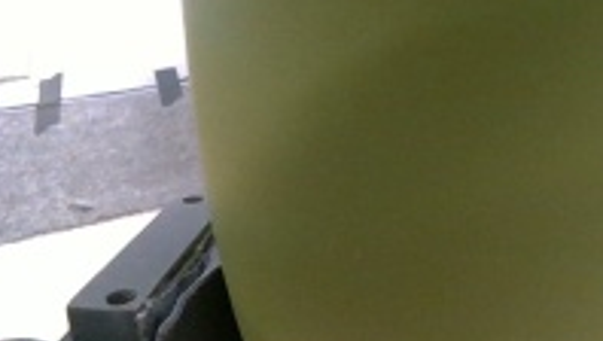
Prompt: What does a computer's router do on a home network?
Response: It passes data between the devices at home and the internet.

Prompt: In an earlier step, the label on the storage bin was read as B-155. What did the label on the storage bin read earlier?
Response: The storage bin's label read B-155.

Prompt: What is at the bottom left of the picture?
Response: It is a dark grey, bar-shaped part with round holes in it, likely part of the gripper.

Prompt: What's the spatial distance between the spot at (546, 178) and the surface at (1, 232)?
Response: 1.39 m

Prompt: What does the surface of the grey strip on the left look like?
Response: It has a mottled, speckled grey texture.

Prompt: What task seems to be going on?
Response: Unclear, perhaps handling something up close

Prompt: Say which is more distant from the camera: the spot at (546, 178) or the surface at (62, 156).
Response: the surface at (62, 156)

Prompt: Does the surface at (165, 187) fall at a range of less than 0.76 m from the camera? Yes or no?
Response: no

